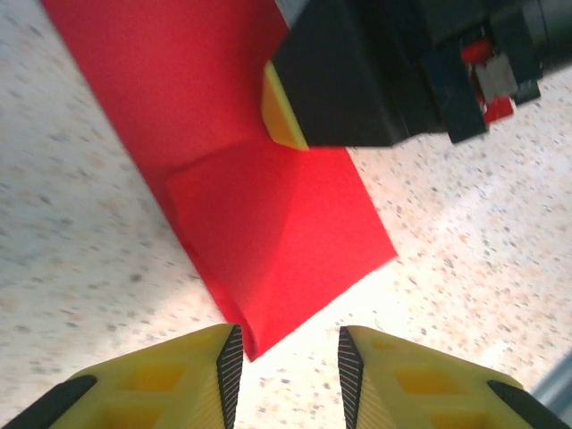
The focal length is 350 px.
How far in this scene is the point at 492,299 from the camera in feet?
0.683

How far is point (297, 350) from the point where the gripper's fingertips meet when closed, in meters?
0.086

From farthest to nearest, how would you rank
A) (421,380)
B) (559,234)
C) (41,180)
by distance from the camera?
(559,234) → (41,180) → (421,380)

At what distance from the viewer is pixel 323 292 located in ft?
0.579

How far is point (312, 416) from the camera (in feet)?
0.573

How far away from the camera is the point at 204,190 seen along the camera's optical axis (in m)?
0.159

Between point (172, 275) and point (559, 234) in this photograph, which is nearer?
point (172, 275)

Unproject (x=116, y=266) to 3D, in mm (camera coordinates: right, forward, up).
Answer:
(-73, 149, -23)

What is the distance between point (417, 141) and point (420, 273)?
0.073 meters

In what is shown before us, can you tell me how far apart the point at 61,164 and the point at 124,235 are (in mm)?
38

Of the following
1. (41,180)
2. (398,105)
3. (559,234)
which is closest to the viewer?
(398,105)

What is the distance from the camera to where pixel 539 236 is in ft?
0.719

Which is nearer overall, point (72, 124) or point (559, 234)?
point (72, 124)

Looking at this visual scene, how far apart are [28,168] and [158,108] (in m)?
0.057

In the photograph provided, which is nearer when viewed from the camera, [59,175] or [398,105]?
[398,105]

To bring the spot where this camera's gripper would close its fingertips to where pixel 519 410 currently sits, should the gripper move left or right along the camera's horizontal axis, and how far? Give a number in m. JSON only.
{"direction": "right", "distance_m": 0.035}

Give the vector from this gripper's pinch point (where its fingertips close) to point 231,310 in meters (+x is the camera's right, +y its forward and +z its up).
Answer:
(-0.027, 0.070, -0.011)

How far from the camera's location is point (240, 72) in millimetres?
164

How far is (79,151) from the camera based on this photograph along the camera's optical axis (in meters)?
0.145

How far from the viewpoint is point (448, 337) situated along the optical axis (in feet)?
0.651

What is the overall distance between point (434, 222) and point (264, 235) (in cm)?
9.9

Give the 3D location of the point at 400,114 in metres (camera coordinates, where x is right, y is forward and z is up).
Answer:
(0.038, 0.114, 0.033)

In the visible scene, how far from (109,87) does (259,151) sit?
0.070 meters

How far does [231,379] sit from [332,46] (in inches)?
4.09

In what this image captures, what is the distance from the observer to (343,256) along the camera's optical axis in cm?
18.0

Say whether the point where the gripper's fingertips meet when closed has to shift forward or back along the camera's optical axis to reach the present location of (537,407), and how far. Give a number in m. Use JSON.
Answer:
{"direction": "back", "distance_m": 0.038}

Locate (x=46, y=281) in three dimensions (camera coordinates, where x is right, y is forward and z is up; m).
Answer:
(-0.098, 0.141, -0.028)
